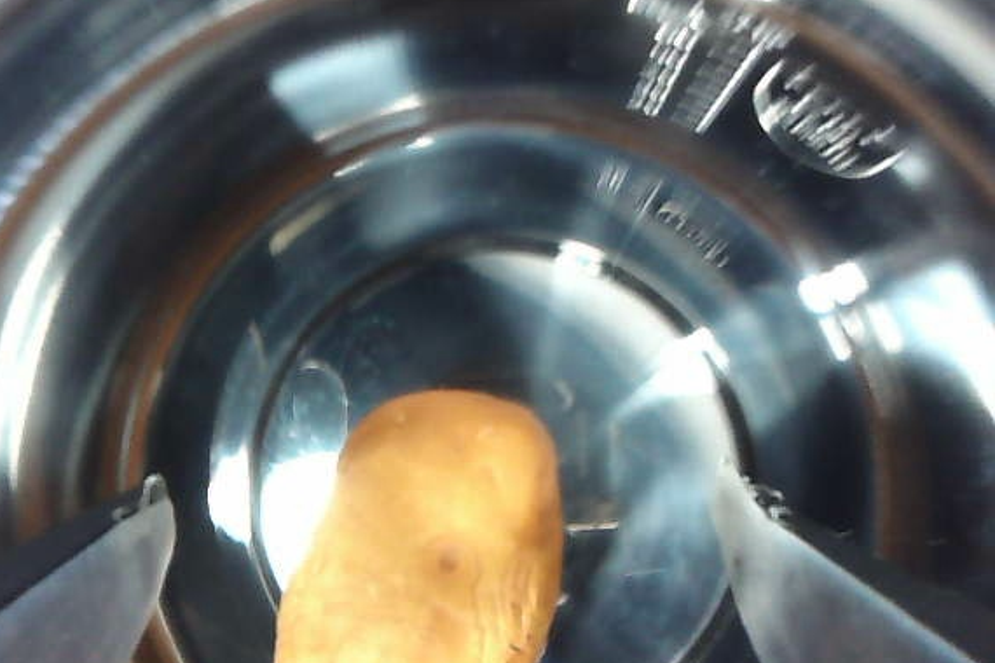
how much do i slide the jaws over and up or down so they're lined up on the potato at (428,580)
Left: 0.004 m; down: 0.019 m.
